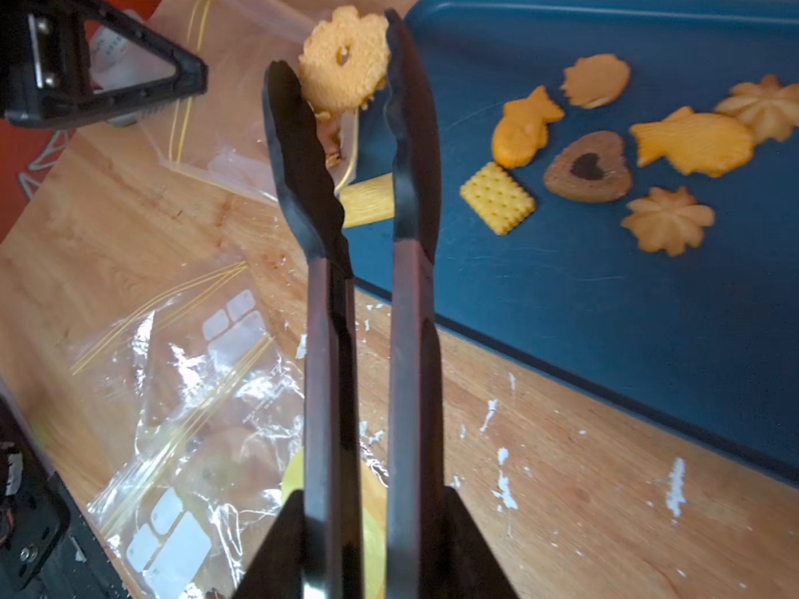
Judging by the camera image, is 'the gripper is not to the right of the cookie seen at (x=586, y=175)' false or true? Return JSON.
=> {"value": "true"}
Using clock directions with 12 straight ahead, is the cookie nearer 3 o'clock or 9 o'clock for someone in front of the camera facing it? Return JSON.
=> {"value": "9 o'clock"}
